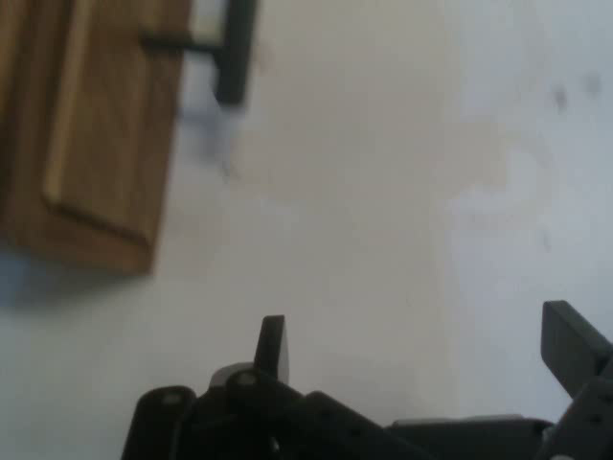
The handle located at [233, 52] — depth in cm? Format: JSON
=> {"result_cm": 29.8}
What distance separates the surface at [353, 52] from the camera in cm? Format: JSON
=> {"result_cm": 36.0}
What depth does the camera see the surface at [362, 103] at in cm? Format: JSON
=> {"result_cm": 35.4}
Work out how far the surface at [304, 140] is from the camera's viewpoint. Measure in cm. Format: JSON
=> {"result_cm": 35.4}
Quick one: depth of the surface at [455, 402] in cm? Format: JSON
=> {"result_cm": 32.1}
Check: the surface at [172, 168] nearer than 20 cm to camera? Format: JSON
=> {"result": false}
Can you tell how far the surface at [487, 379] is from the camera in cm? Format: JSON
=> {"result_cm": 32.2}
